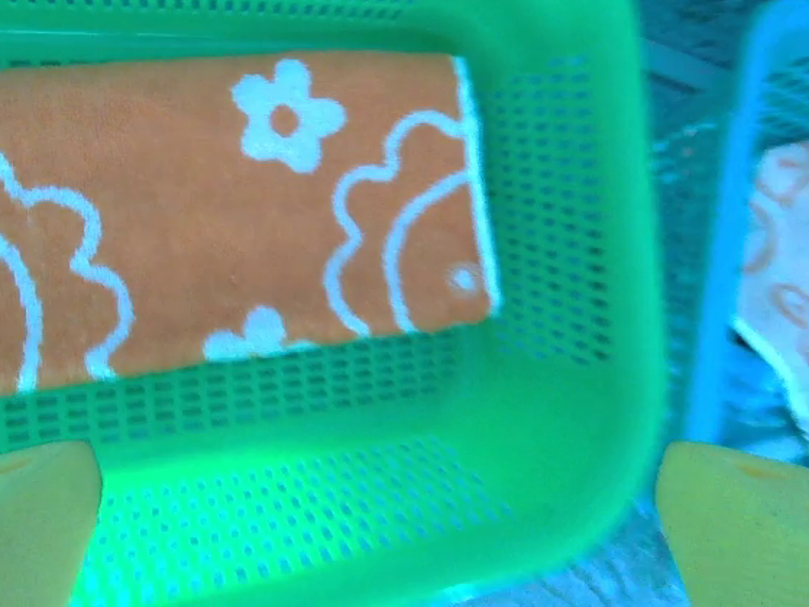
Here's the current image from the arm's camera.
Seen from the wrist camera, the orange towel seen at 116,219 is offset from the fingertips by 11 centimetres to the left.
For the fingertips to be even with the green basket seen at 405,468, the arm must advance 12 centimetres.
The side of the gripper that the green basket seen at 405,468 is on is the right.
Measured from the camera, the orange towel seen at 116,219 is 23 centimetres away.
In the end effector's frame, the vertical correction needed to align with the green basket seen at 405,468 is 12 centimetres down.
